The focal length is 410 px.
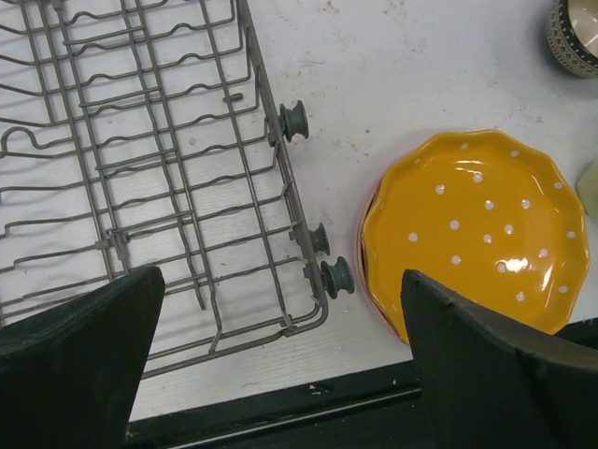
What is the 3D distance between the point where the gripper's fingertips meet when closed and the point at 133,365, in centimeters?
5.7

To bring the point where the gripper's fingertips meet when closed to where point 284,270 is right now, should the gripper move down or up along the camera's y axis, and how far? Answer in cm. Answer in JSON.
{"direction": "down", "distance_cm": 2.4}

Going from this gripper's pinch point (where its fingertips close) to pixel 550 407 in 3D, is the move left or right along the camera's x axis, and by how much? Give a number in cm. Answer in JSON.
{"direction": "right", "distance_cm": 4.5}

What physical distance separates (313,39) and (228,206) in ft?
0.60

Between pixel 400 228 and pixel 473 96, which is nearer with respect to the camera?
pixel 400 228

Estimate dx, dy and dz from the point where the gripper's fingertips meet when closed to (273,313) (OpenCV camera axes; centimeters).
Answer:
(-1.7, 6.4, 22.4)

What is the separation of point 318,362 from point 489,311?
294 millimetres

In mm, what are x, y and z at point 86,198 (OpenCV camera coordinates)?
(-192, -23, 361)

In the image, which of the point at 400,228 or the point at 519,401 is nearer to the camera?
the point at 519,401

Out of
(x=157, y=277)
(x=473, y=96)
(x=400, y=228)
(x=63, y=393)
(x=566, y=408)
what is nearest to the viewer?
(x=566, y=408)

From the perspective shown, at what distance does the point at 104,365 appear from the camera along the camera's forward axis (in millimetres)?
103

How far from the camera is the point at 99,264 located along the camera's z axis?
0.36 m

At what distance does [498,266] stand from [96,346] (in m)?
0.33

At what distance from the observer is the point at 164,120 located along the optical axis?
1.224 feet

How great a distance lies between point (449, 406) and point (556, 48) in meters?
0.41

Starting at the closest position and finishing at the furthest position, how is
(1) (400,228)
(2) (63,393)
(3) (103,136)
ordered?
1. (2) (63,393)
2. (1) (400,228)
3. (3) (103,136)

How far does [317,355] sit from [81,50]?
13.93 inches

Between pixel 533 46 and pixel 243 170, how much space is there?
12.81 inches

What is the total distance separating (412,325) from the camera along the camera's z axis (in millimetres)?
133

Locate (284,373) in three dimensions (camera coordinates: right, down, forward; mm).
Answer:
(-14, 137, 370)

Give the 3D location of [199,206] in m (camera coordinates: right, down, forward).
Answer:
(-0.092, -0.017, 0.373)

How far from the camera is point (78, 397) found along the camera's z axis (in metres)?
0.09

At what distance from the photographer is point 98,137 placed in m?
0.37

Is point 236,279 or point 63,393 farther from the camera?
point 236,279

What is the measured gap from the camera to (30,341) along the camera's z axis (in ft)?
0.25

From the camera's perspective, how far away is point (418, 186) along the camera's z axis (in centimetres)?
34.3

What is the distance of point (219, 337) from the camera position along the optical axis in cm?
33.4
